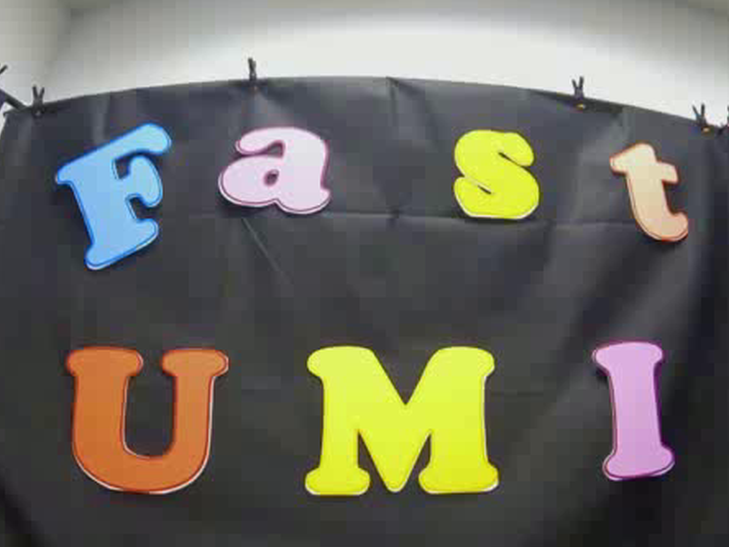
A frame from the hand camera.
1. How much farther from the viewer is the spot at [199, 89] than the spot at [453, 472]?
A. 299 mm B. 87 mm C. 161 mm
A
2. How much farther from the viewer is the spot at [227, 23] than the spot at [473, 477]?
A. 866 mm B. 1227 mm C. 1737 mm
A
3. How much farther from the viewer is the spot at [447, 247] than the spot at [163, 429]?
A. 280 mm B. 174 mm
B
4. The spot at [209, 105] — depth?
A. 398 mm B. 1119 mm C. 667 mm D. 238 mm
B
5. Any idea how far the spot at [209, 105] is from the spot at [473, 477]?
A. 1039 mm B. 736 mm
A
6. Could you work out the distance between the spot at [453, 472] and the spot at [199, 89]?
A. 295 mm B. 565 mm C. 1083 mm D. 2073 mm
C
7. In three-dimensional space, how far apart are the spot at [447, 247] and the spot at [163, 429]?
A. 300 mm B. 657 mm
B
